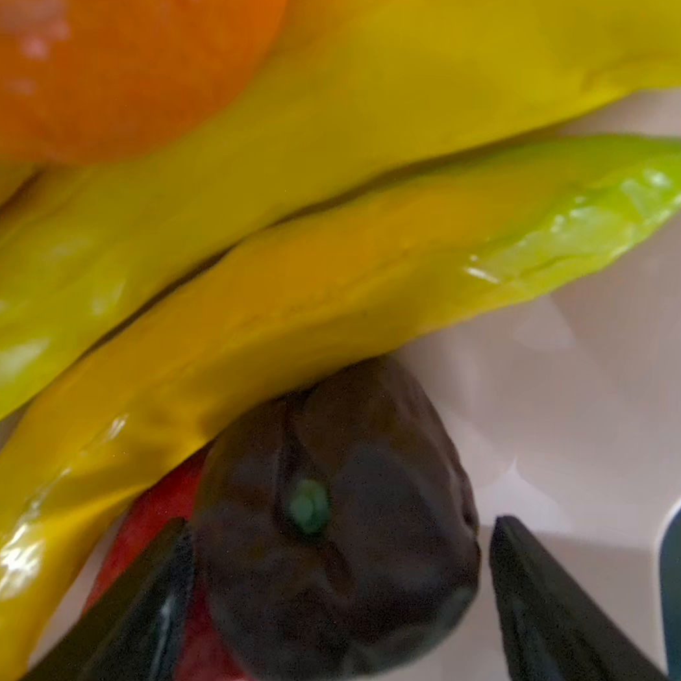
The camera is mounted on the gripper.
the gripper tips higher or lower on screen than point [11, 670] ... higher
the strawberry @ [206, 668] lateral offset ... 2.6cm left
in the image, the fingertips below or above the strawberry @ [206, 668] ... above
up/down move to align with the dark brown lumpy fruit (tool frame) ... 2.9cm up
